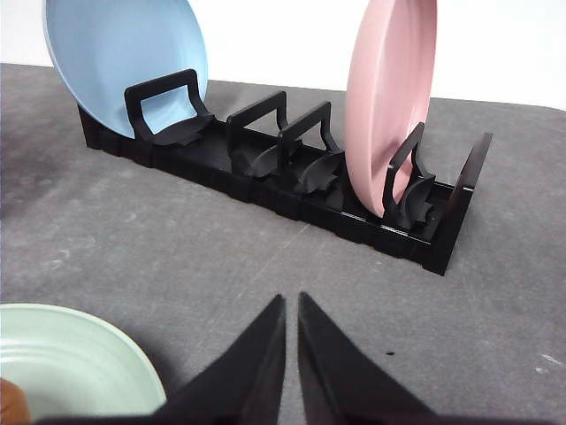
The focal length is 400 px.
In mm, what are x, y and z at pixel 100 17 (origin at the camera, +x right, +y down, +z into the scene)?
(-194, -198, 411)

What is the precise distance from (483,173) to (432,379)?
298mm

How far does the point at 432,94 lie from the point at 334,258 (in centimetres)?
46.9

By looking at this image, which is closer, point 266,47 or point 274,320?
point 274,320

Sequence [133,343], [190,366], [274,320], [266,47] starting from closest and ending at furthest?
[274,320], [133,343], [190,366], [266,47]

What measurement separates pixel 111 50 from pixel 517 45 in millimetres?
577

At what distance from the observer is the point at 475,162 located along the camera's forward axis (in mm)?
309

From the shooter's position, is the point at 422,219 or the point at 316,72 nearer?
the point at 422,219

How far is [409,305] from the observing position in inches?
11.14

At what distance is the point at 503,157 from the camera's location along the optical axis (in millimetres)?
503

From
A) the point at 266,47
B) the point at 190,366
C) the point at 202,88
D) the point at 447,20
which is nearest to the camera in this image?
the point at 190,366

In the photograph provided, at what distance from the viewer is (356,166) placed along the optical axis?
281mm

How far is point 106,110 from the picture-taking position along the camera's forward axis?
413mm

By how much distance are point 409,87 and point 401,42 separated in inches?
2.01

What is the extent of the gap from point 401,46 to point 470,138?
0.749 feet

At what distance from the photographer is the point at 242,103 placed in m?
0.601

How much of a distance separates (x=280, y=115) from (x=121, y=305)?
258 mm

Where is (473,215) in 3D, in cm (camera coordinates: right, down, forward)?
(17.6, 0.4, 38.6)

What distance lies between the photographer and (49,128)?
19.10 inches

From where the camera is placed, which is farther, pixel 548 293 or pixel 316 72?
pixel 316 72

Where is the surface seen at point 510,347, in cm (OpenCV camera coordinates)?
(14.2, 8.8, 25.9)

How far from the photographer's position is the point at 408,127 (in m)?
0.424

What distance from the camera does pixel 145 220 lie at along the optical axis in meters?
0.345
